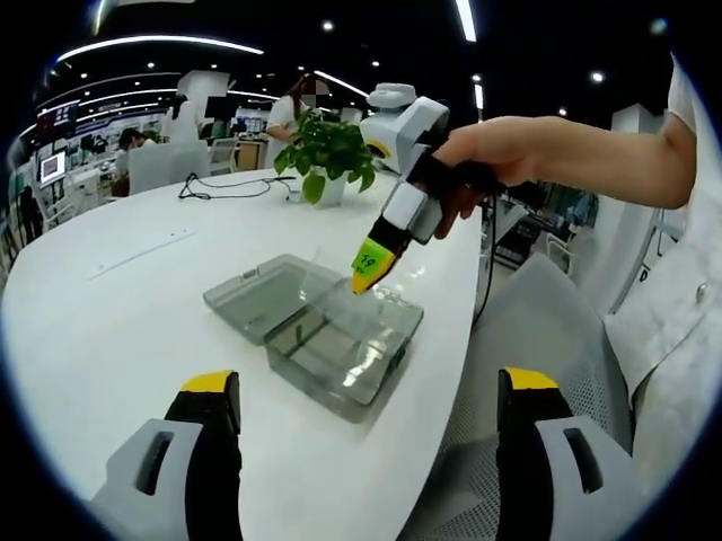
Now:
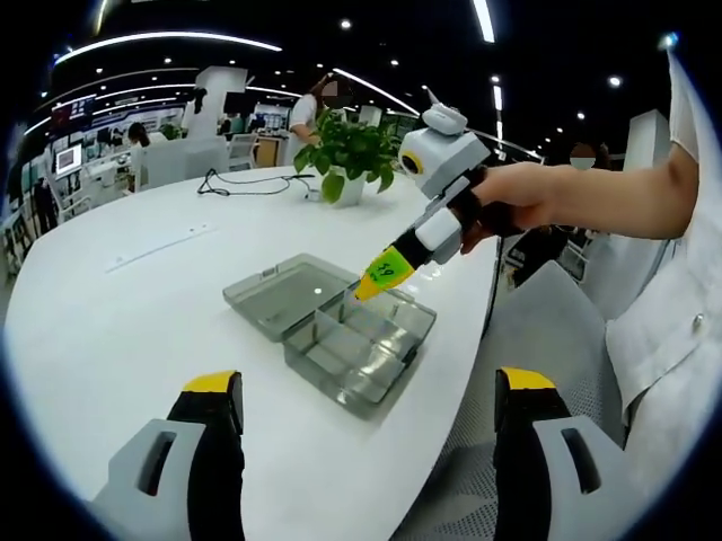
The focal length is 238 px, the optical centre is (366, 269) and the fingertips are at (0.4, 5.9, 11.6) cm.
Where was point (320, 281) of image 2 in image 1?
[303, 281]
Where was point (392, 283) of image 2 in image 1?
[375, 273]
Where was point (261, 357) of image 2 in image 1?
[244, 362]
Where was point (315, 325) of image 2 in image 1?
[298, 326]
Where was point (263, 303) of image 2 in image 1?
[244, 306]
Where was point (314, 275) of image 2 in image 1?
[296, 276]
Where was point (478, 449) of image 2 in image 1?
[475, 446]
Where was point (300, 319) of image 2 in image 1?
[283, 321]
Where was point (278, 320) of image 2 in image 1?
[260, 323]
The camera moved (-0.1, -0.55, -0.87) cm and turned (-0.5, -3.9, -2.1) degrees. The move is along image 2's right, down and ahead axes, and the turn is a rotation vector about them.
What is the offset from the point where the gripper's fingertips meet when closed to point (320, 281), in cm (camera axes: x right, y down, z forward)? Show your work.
Same point in image 1: (303, 281)
Lens distortion: small
Corrected for the turn = (303, 281) rotated by (0.5, 3.9, 2.1) degrees = (320, 277)
Parallax in y = 277 - 281 = -4 px, too small to triangulate
Depth by eye ≈ 34.6 cm
Right of the camera = (x - centre x) · depth / focal length = (320 - 366) · 34.6 / 238 = -6.7 cm
Down from the camera = (y - centre y) · depth / focal length = (281 - 269) · 34.6 / 238 = 1.7 cm
Offset = (right, down, depth) - fingertips = (-6.7, 1.7, 34.6) - (0.4, 5.9, 11.6) = (-7.1, -4.2, 23.0) cm
Between the fingers? no
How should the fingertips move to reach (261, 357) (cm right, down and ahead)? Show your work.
Same point in image 1: (244, 362)
Lens distortion: too large to triangulate
Depth by eye ≈ 23.6 cm
Right of the camera ≈ -11.8 cm
Down from the camera ≈ 10.0 cm
Offset = (right, down, depth) - fingertips = (-11.8, 10.0, 23.6) - (0.4, 5.9, 11.6) = (-12.2, 4.1, 12.0) cm
Between the fingers? no
